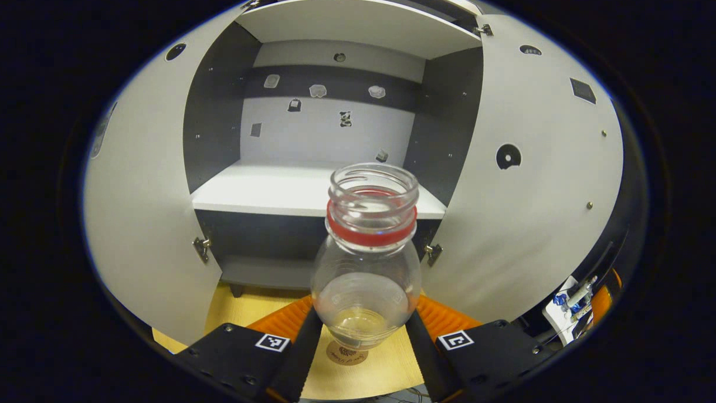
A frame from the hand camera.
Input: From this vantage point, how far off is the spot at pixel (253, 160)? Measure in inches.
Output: 18.6 inches
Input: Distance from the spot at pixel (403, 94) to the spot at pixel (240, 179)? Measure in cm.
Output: 49.9 centimeters
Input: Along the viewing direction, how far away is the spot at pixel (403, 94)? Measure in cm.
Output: 45.7 centimeters
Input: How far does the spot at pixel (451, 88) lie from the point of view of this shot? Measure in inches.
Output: 12.4 inches
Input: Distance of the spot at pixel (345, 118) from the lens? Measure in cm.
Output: 47.8 centimeters
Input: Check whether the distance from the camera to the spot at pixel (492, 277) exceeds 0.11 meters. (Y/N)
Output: Y
